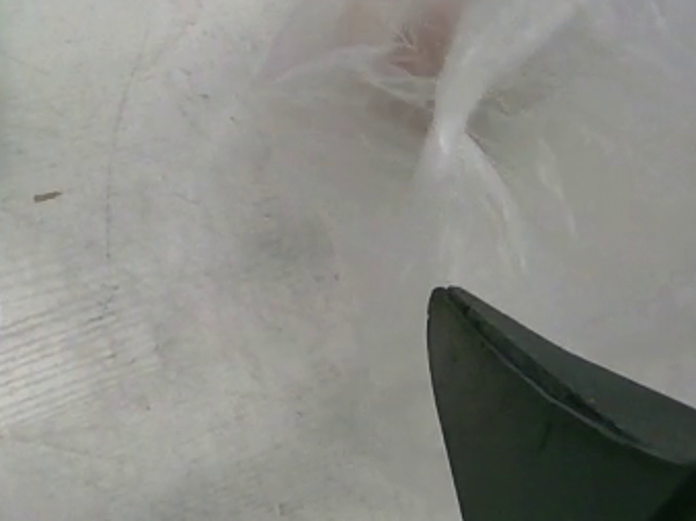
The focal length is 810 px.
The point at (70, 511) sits three hundred twenty-two millimetres from the camera.
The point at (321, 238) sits three hundred eighty-nine millimetres from the camera.
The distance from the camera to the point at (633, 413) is ninety-three millimetres.
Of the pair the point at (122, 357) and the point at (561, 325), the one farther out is the point at (561, 325).
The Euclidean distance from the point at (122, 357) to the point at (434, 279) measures one hundred fifty-five millimetres.
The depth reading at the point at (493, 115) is four hundred thirty-nine millimetres.
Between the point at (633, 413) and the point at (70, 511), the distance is two hundred eighty-four millimetres.
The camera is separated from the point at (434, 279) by four hundred four millimetres.
